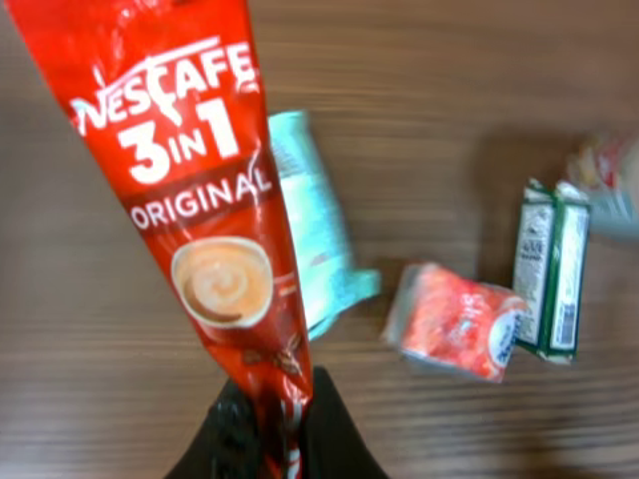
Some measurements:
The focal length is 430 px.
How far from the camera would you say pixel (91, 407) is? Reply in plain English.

It's roughly 242 mm from the lens.

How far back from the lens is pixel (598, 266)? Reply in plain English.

313 mm, roughly.

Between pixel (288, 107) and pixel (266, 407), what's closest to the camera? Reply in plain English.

Should be pixel (266, 407).

